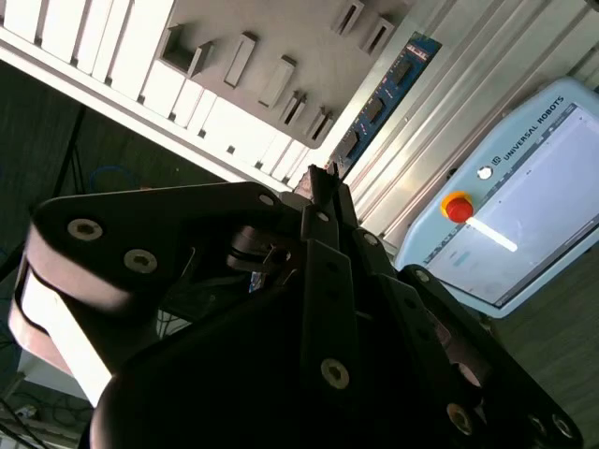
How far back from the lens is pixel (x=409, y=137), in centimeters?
It's roughly 44.6 centimeters from the lens.
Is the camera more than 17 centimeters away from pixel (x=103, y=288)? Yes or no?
No
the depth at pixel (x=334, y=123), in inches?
Approximately 17.3 inches.
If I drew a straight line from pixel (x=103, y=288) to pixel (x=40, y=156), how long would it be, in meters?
Roughly 1.609 meters.
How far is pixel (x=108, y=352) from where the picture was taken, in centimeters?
That's 6.7 centimeters.
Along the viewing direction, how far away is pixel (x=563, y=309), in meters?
Looks like 1.755 meters.
